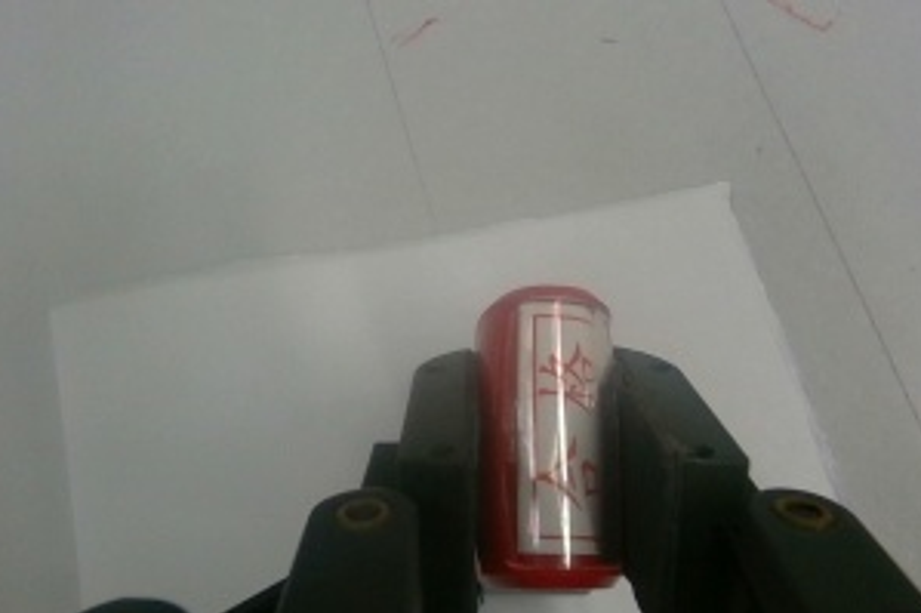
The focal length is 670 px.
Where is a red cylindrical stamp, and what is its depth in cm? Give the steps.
Location: (543, 328)
Endpoints: (545, 287), (550, 586)
Size in the image = sqrt((550 - 545)^2 + (586 - 287)^2) = 299 px
Actual size: about 4.2 cm
Distance = focal length * actual size / size in the image = 670 * 4.2 / 299 = 9.4 cm
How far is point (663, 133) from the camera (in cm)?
16.5
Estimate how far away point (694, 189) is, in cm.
16.1
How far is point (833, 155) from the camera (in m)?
0.17
